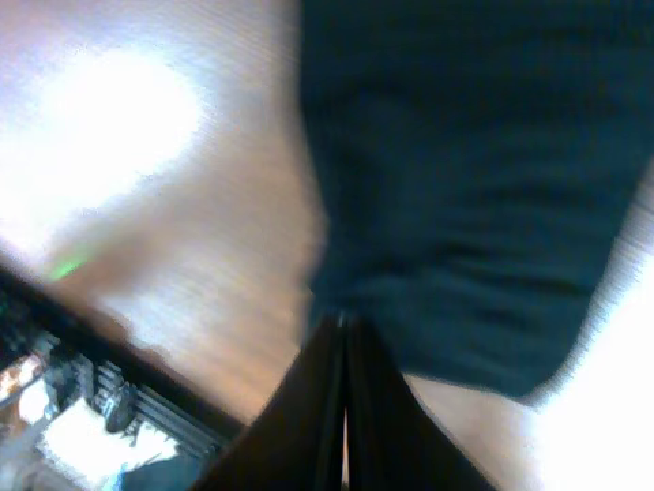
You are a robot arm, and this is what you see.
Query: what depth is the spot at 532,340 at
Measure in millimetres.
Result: Roughly 205 mm.
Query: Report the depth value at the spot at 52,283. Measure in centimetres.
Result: Roughly 40.2 cm from the viewpoint.
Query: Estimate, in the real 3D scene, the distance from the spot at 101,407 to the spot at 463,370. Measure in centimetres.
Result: I'd say 34.9 cm.
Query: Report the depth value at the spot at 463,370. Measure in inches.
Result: Estimated at 8.9 in.
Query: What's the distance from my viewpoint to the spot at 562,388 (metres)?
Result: It's 0.234 m away.
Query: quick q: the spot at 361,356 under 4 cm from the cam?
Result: no
